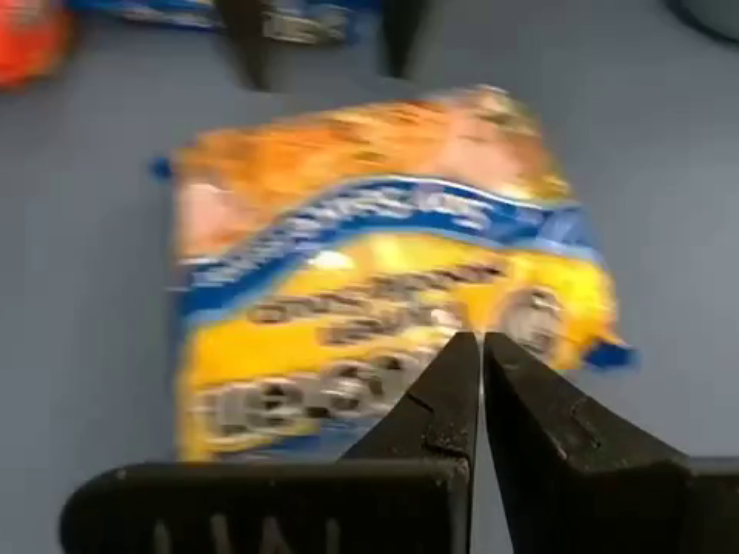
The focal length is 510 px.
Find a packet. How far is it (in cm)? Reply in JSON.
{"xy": [379, 225], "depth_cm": 14.0}
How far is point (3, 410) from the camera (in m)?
0.137
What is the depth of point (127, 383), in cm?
14.3
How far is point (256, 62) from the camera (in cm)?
14.4
